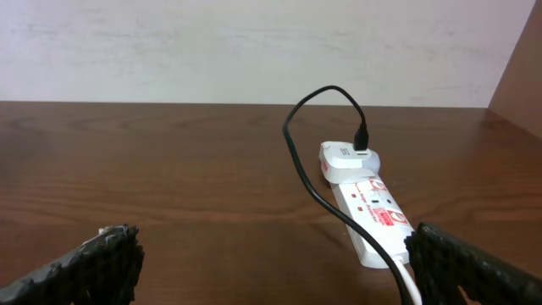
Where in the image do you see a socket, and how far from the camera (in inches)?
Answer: (373, 212), 12 inches
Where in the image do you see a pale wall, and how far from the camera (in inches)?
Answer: (254, 51), 22 inches
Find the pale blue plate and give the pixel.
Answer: not in frame
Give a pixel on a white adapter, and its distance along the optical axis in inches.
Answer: (347, 161), 13 inches
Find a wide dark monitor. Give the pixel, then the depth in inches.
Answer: wide dark monitor not visible
